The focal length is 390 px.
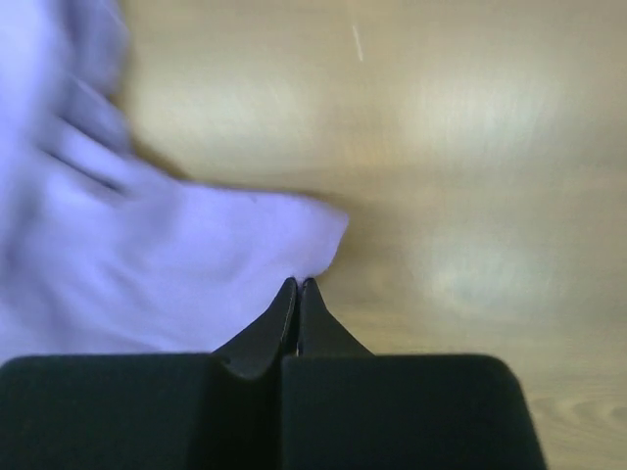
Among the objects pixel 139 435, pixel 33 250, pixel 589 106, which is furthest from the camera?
pixel 33 250

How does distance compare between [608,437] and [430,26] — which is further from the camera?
[608,437]

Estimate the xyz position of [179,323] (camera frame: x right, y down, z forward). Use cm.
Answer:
(-8.2, 5.2, 23.1)

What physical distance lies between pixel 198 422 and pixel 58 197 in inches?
8.70

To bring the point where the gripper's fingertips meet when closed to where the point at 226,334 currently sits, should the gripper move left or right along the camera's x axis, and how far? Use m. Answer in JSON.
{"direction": "left", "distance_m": 0.047}

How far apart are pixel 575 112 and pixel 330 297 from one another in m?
0.155

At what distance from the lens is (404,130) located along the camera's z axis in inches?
7.72

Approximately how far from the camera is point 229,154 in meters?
0.212

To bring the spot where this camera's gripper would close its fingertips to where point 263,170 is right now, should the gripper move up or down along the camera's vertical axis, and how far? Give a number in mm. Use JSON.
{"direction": "up", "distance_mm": 56}

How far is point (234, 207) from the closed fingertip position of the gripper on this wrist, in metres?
0.080

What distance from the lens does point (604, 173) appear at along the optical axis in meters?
0.187

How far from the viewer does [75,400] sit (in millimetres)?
32

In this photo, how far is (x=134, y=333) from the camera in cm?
23.5

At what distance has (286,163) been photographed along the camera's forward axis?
0.684 ft

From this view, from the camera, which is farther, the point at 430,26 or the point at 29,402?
the point at 430,26

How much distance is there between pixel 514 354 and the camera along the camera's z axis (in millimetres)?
215

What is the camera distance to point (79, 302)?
0.229 m

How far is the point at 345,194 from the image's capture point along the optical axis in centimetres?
20.8

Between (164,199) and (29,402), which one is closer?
(29,402)

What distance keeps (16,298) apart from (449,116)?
26.0 centimetres

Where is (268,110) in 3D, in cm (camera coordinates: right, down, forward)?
(-2.5, -6.7, 20.3)

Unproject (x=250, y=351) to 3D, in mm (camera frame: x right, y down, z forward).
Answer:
(-14, 24, 82)

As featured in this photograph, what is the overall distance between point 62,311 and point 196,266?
9.0 cm

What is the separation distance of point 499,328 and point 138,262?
0.682ft

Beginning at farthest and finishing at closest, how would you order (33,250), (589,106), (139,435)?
(33,250) > (589,106) > (139,435)

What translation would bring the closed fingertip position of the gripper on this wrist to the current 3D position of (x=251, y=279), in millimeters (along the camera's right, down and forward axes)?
(-30, 4, 67)

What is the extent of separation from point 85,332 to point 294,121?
0.179m
